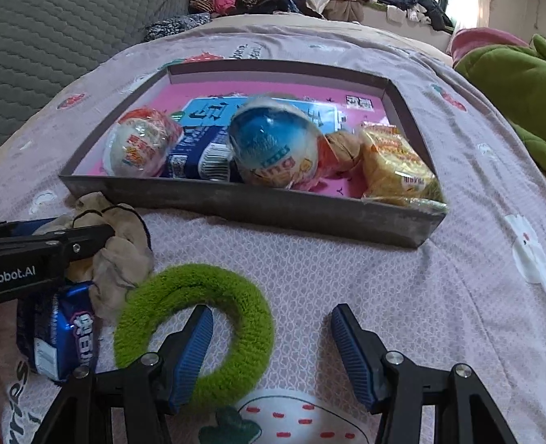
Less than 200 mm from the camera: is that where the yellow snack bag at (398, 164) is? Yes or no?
Yes.
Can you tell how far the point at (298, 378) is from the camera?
96 mm.
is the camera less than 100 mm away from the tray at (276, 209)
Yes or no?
No.
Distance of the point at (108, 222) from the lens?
132 mm.
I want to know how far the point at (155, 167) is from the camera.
165 mm.
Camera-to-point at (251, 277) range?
132 mm.
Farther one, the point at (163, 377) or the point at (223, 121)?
The point at (223, 121).
